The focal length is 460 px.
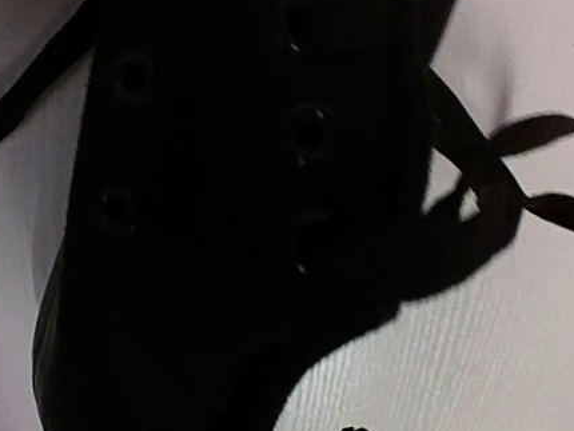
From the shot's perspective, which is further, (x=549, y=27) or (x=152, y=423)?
(x=549, y=27)

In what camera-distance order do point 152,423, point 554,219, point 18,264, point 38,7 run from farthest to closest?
point 554,219 > point 18,264 > point 38,7 > point 152,423

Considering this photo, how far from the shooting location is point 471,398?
0.570ft

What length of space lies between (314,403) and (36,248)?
0.376ft

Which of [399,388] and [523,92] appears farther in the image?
[399,388]

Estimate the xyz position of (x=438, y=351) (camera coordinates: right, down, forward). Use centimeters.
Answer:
(5.9, 5.2, 16.3)

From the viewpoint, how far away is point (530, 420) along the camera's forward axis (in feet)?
0.607

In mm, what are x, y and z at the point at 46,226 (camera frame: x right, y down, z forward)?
(-77, 3, 131)

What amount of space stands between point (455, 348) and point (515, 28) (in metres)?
0.119

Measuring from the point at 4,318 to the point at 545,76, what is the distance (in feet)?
0.690

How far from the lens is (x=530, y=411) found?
0.183 m

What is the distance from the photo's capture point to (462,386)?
0.560 feet

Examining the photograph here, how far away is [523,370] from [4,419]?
22.3 centimetres

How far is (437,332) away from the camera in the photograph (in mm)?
160

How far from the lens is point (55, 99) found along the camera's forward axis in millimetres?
121

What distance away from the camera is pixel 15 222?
12.9cm

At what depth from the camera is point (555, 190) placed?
0.151 meters
